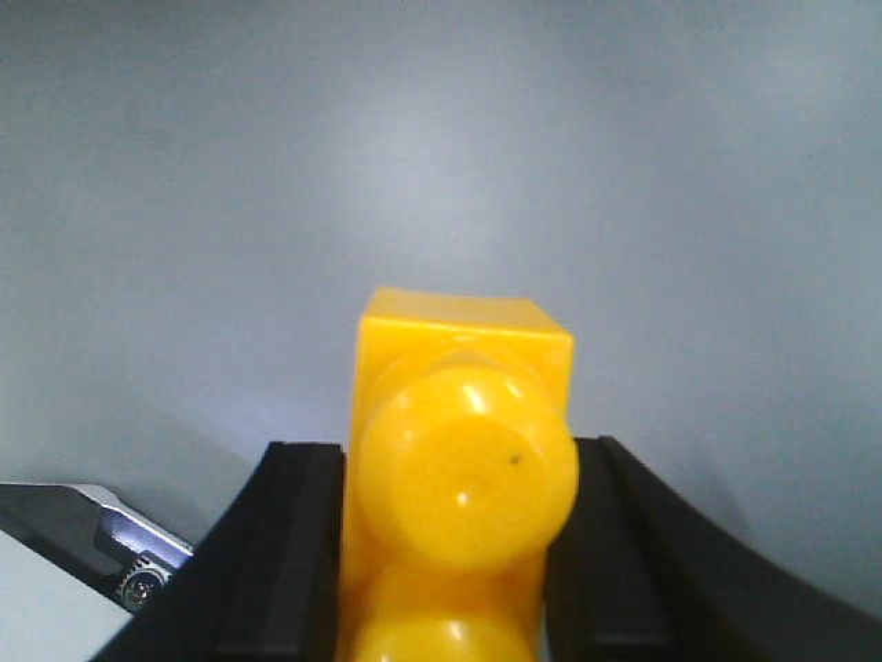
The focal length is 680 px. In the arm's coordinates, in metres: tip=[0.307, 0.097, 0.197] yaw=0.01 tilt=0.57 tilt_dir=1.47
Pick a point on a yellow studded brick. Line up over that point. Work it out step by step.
Yellow studded brick: at (462, 400)
Going straight down, the gripper lands at: (439, 481)
Offset right in the image ≈ 0.001 m
Offset up in the image ≈ 0.013 m
Image right, in the arm's axes = (cos(yaw), sin(yaw)) = (cos(0.01), sin(0.01)) = (1.000, 0.010)
Image up, in the arm's axes = (-sin(yaw), cos(yaw)) = (-0.010, 1.000)
Move = offset right * image right + offset up * image up = 0.001 * (1.000, 0.010) + 0.013 * (-0.010, 1.000) = (0.001, 0.013) m
Goal = tip + move = (0.307, 0.097) + (0.001, 0.013) = (0.308, 0.110) m
Length of the move = sqrt(0.001^2 + 0.013^2) = 0.013 m
Lined up to begin with (within 0.02 m)? 0.013 < 0.02, so yes
